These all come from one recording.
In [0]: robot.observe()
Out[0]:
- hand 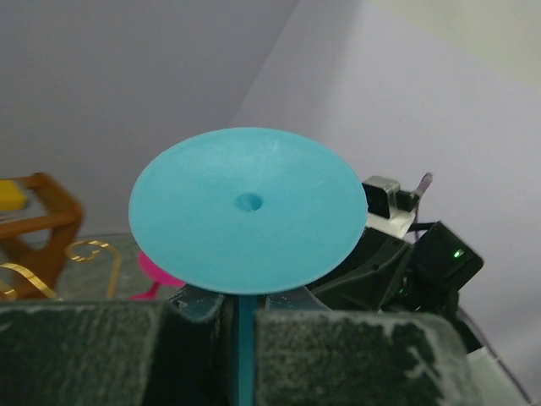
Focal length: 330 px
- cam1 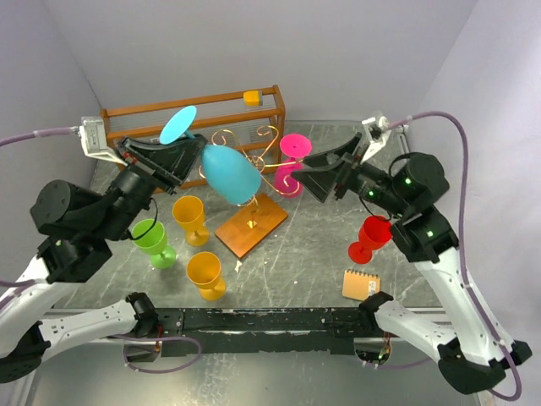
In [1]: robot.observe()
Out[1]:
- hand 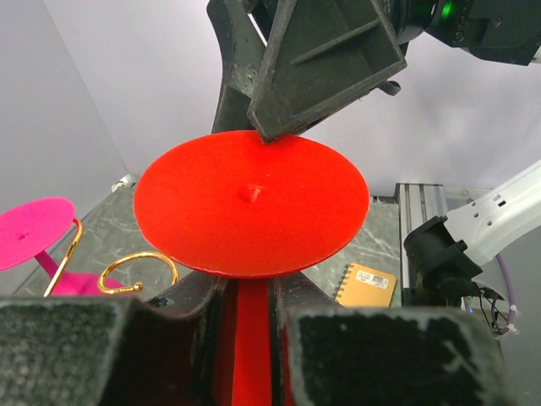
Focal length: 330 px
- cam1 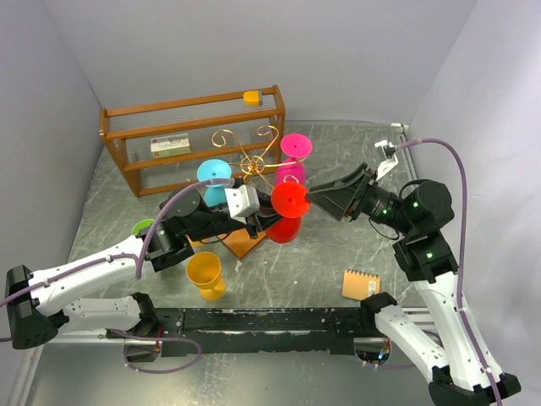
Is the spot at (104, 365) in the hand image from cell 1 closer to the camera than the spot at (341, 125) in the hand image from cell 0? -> Yes.
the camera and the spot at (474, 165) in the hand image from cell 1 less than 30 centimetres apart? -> No.
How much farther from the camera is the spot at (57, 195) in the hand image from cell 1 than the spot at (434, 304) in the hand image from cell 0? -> 33.3 centimetres.
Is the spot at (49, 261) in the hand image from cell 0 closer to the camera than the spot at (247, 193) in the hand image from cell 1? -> No.
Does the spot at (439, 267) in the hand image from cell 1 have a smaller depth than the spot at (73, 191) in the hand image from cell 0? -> Yes.
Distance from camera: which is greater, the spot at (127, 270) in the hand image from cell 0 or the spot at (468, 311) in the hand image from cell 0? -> The spot at (127, 270) in the hand image from cell 0.
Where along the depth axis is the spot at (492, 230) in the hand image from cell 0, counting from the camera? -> 70.4 centimetres.
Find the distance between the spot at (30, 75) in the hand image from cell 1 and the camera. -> 64.9 centimetres.
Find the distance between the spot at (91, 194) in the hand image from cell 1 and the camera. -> 82.6 centimetres.
